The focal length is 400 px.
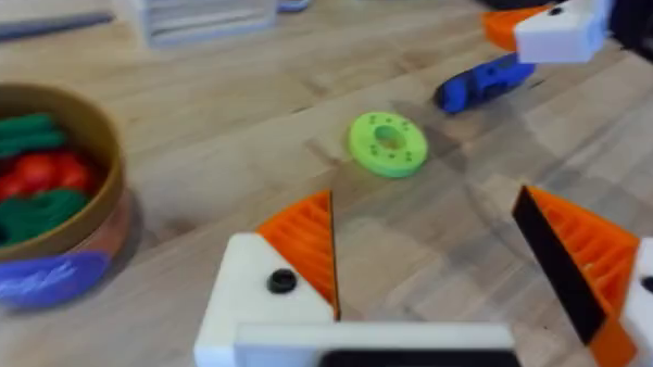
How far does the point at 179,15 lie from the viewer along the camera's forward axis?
1.612ft

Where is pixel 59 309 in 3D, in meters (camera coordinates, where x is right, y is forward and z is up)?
(-0.190, 0.282, -0.090)

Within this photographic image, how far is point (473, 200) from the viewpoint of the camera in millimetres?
433

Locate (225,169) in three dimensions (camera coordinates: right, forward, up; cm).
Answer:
(-9.9, 38.9, 1.3)

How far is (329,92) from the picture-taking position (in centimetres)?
49.8

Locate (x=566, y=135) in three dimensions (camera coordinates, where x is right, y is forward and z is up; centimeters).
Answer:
(33.7, 55.2, 6.8)

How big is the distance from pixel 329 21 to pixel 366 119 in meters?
0.243

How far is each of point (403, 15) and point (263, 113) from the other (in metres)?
0.365

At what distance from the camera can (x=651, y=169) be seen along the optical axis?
1.782 ft

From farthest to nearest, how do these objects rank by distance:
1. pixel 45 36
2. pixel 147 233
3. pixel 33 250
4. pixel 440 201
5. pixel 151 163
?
1. pixel 45 36
2. pixel 440 201
3. pixel 151 163
4. pixel 147 233
5. pixel 33 250

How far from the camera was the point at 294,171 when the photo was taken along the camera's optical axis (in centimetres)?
40.6

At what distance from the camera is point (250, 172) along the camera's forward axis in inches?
15.47

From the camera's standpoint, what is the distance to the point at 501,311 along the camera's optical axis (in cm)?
35.6

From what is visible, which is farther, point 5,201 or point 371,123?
point 371,123

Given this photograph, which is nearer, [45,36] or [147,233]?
[147,233]

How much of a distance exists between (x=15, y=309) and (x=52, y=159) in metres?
0.108

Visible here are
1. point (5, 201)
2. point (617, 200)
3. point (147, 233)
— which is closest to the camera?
point (5, 201)

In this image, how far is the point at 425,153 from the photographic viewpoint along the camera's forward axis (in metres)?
0.436

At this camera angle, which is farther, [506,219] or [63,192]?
[506,219]

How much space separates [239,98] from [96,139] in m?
0.187

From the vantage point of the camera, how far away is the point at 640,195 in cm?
50.2

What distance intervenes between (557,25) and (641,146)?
40.8 centimetres

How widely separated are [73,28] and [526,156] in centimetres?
57.4
